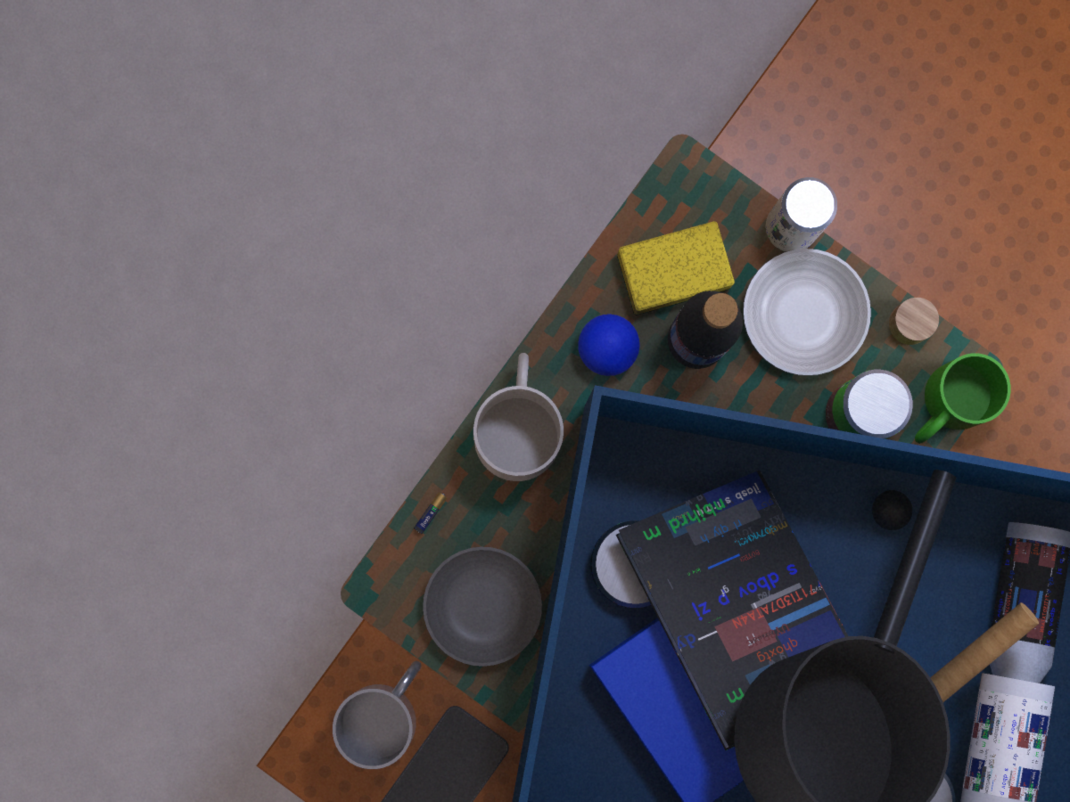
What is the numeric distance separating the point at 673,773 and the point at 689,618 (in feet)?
0.511

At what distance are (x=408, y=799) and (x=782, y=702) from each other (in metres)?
0.433

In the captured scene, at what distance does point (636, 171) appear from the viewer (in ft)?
10.429

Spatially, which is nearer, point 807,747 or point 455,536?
point 807,747

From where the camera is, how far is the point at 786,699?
6.465ft

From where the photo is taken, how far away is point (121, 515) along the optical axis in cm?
312.2

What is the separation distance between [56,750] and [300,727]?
981mm

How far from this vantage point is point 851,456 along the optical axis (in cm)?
218.5

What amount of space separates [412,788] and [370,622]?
6.57 inches

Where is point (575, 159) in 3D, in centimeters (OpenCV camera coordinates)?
(5.7, -33.9, 317.9)

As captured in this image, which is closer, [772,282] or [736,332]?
[736,332]

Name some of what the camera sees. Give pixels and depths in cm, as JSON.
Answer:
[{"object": "can", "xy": [801, 214], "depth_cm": 214.1}]

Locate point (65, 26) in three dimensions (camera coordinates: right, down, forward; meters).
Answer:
(-0.659, -0.527, 3.180)

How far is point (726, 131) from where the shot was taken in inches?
89.87

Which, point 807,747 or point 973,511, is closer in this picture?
point 807,747

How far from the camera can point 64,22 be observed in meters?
3.181

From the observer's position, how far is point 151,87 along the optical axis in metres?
3.175

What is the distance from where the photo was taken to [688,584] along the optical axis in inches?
84.63
